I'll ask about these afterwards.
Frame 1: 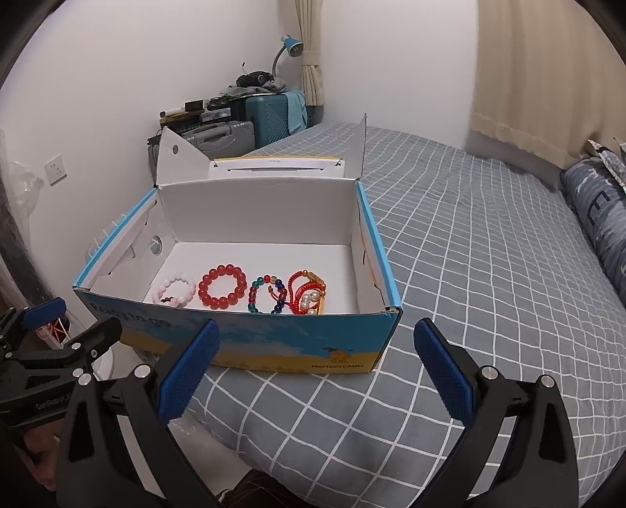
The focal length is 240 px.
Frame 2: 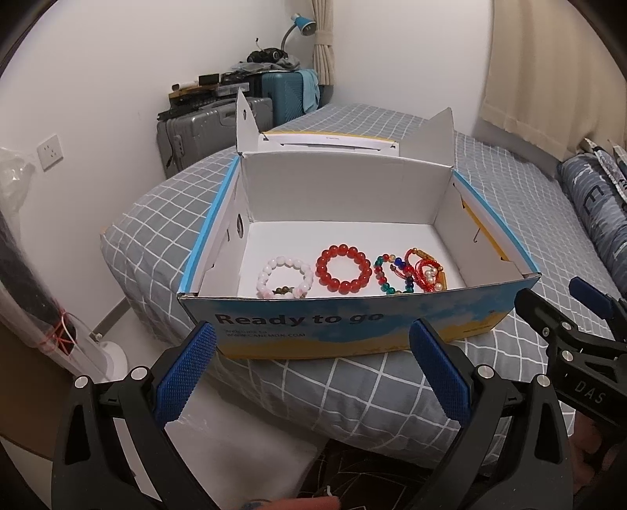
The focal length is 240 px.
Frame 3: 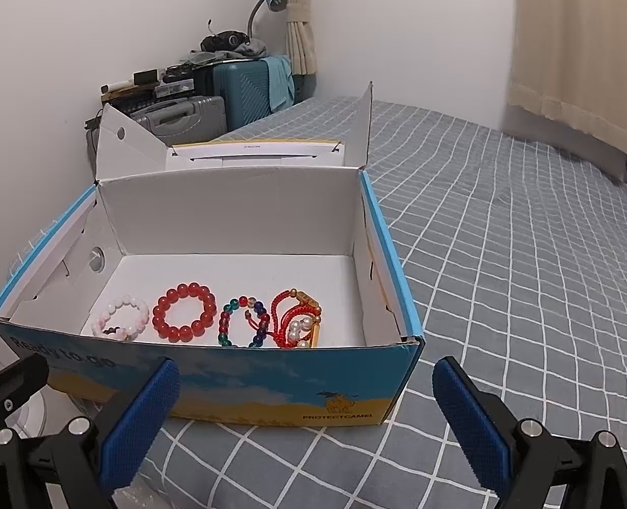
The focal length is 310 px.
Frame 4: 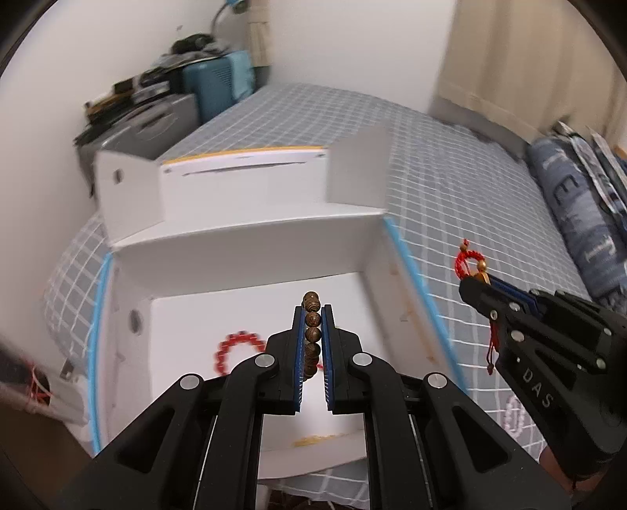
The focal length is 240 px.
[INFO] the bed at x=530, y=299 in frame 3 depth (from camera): 34.6 centimeters.
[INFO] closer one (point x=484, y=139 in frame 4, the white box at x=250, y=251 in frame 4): The white box at x=250, y=251 in frame 4.
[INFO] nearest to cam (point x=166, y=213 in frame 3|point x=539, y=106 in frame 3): Point x=166, y=213 in frame 3.
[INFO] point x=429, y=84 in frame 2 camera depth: 91.0 centimeters.
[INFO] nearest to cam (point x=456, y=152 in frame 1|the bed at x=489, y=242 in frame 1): The bed at x=489, y=242 in frame 1.
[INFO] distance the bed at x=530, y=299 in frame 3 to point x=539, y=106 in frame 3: 89.1 centimeters.
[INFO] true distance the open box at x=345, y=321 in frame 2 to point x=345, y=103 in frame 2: 142.0 centimeters.
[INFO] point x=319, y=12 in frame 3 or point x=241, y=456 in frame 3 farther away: Point x=319, y=12 in frame 3.
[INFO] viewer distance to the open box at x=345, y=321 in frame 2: 17.5 centimeters.
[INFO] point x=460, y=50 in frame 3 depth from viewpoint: 92.3 centimeters.
